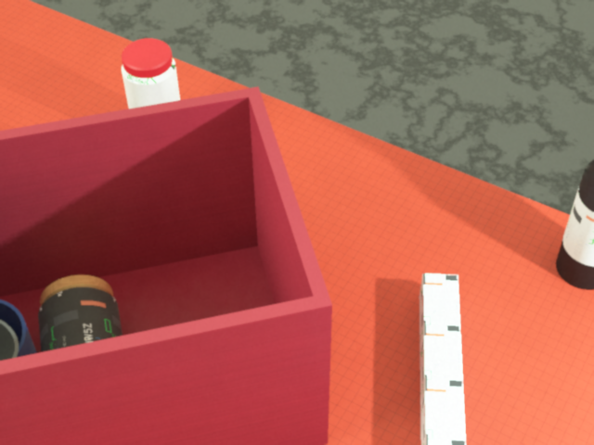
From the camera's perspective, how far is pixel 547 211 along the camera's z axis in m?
1.086

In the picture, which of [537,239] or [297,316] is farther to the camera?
[537,239]

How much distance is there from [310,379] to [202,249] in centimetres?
27.5

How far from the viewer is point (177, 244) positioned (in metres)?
1.018

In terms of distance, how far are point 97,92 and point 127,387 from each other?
0.576 m

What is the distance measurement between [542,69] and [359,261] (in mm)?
1823

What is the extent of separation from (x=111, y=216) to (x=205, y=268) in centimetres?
12.5

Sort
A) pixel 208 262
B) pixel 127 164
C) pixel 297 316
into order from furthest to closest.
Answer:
pixel 208 262, pixel 127 164, pixel 297 316

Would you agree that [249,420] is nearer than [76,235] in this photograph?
Yes

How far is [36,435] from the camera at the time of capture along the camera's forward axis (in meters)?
0.766

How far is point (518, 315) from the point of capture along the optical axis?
0.993 metres

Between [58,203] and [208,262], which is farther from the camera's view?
[208,262]

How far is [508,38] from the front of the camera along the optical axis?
2.783m

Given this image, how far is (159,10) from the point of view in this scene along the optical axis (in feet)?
9.461

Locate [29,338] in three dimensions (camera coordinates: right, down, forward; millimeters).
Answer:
(-240, 104, 860)

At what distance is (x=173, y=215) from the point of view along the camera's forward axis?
0.983m

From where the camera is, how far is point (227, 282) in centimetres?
102.1

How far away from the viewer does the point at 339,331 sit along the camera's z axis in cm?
98.2

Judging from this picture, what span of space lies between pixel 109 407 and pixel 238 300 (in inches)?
10.48

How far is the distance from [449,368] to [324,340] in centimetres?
18.8

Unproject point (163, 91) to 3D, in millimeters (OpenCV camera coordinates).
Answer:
(-150, -148, 1083)

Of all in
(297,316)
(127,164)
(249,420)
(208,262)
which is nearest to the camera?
(297,316)

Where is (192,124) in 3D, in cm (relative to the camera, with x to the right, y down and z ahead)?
(-9.7, -9.1, 89.7)
